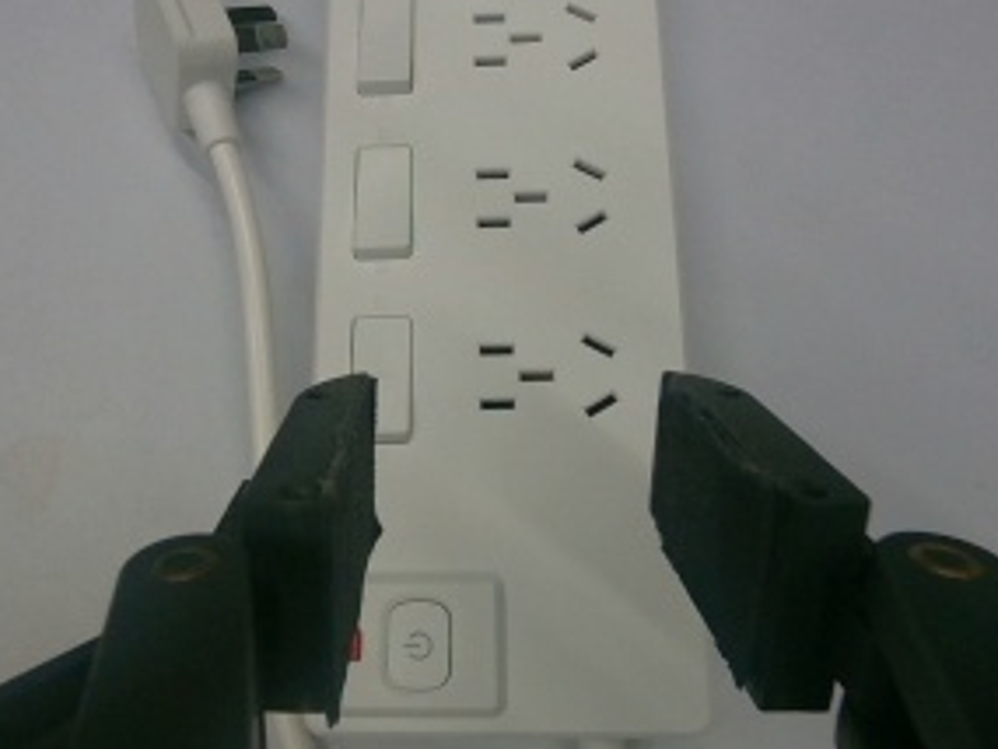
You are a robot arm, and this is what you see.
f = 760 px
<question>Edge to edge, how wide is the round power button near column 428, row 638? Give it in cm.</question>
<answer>1.3</answer>
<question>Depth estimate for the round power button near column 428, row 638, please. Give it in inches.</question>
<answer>6.3</answer>
